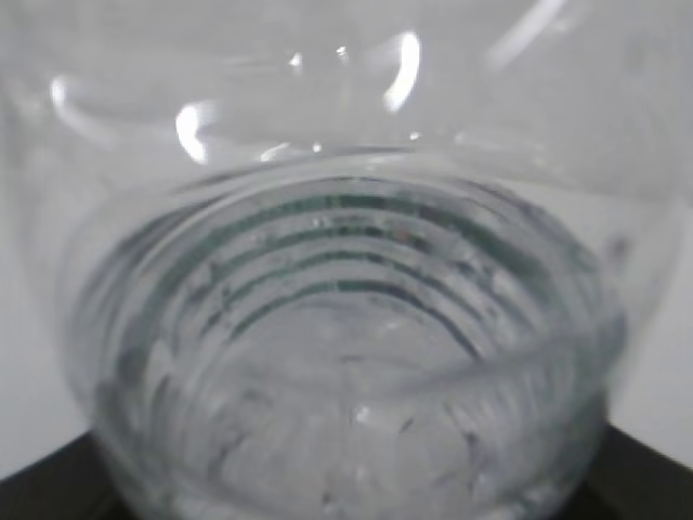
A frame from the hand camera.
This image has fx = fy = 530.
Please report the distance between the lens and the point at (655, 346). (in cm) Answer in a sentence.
The estimated depth of the point at (655, 346) from the camera is 22.8 centimetres.
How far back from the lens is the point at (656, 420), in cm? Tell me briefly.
The depth at the point at (656, 420) is 19.6 centimetres.
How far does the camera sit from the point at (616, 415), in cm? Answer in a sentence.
In this image, the depth of the point at (616, 415) is roughly 19.7 centimetres.
